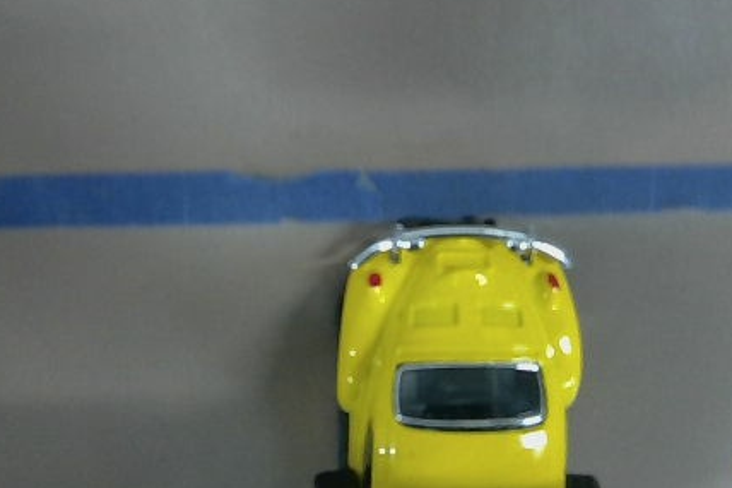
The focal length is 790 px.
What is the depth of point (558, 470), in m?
0.138
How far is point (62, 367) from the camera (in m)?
0.162
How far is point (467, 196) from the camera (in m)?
0.159
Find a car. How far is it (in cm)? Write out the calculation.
Location: (459, 380)
Opposite edges: (348, 434), (565, 434)
Size in pixels = 565 − 348 = 217 px
True size ≈ 4.1 cm
Distance = focal length × true size / size in pixels = 790 × 4.1 / 217 = 14.9 cm
